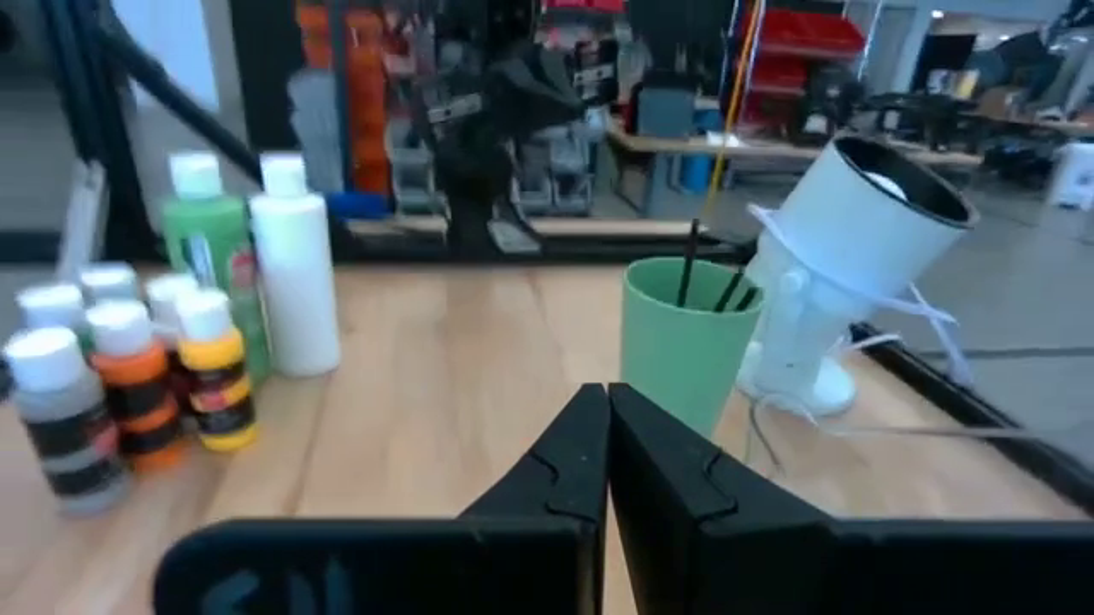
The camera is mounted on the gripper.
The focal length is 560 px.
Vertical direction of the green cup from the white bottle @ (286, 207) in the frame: down
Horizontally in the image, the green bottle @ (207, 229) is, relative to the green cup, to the left.
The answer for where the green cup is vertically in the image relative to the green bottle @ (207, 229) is down.
